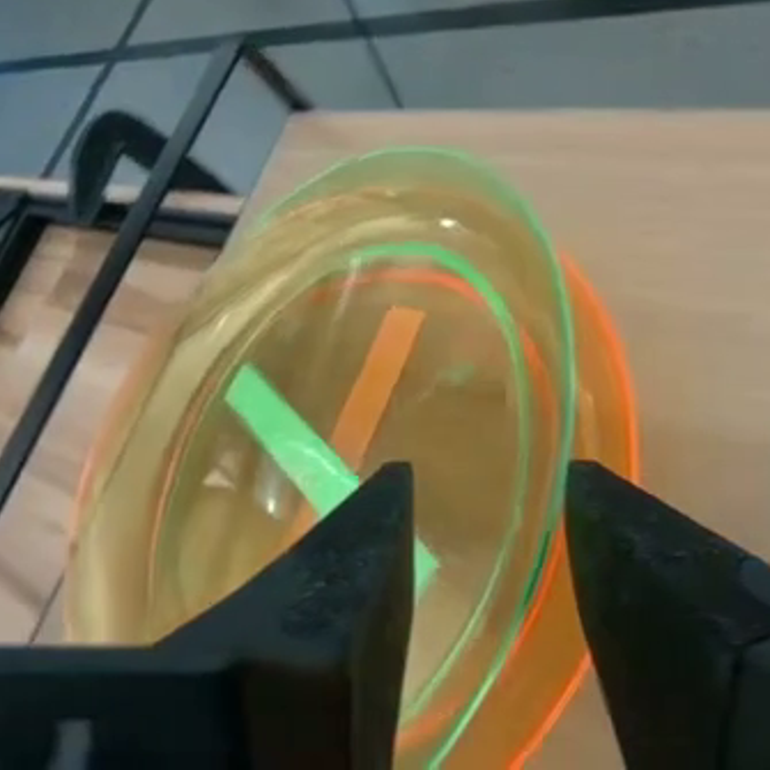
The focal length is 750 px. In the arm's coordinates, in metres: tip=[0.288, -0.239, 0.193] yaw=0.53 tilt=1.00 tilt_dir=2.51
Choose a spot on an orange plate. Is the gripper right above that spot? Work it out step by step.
Orange plate: at (610, 417)
Going straight down, the gripper lands at: (608, 564)
Offset right in the image ~ 0.006 m
Offset up in the image ~ 0.029 m
Image right, in the arm's axes = (cos(yaw), sin(yaw)) = (cos(0.53), sin(0.53)) = (0.863, 0.506)
Image up, in the arm's axes = (-sin(yaw), cos(yaw)) = (-0.506, 0.863)
Move = offset right * image right + offset up * image up = 0.006 * (0.863, 0.506) + 0.029 * (-0.506, 0.863) = (-0.009, 0.028) m
Target = tip + move = (0.288, -0.239) + (-0.009, 0.028) = (0.279, -0.211) m
Distance to move = sqrt((-0.009)**2 + 0.028**2) = 0.029 m
Lined up (within 0.02 m)? 0.029 >= 0.02, so no
